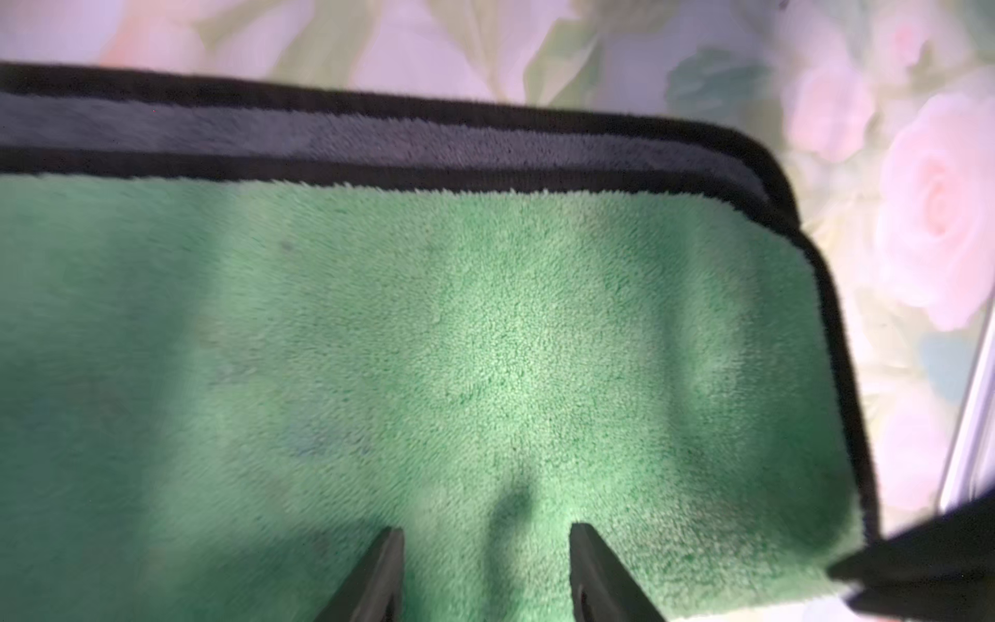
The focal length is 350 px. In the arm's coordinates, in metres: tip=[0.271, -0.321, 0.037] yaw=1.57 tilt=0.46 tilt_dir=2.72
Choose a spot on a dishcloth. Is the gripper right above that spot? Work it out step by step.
Dishcloth: at (484, 349)
Going straight down, the gripper lands at: (484, 502)
Error right in the picture: about 0.000 m
Error up in the picture: about 0.042 m
Picture right, in the arm's axes = (cos(yaw), sin(yaw)) = (cos(1.57), sin(1.57)) = (0.001, 1.000)
Picture up, in the arm's axes = (-sin(yaw), cos(yaw)) = (-1.000, 0.001)
Move = error right * picture right + error up * picture up = 0.000 * (0.001, 1.000) + 0.042 * (-1.000, 0.001) = (-0.042, 0.000) m
Target = tip + move = (0.271, -0.321) + (-0.042, 0.000) = (0.229, -0.321) m
Distance to move = sqrt((-0.042)^2 + 0.000^2) = 0.042 m
Lined up (within 0.02 m)? 0.042 >= 0.02, so no
